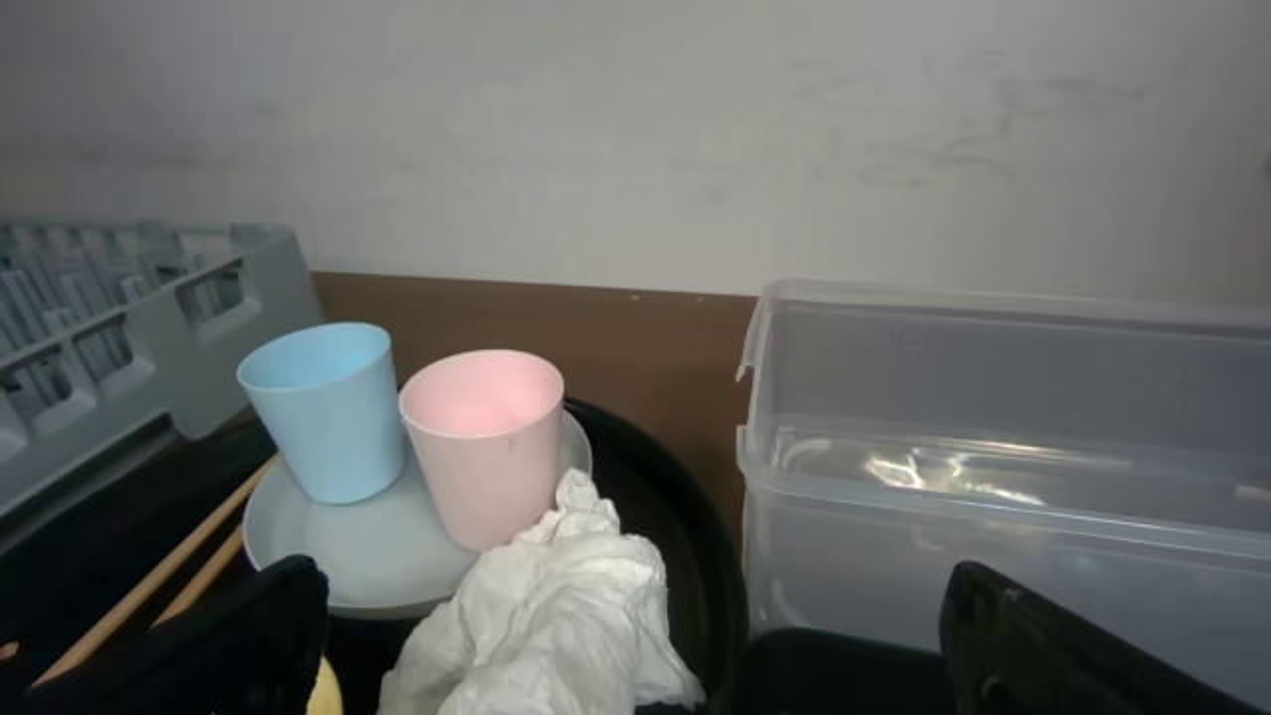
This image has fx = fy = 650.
The depth of the plate is 33 cm.
The blue cup has a width of 7 cm.
Judging from the image, the blue cup is about 10 cm long.
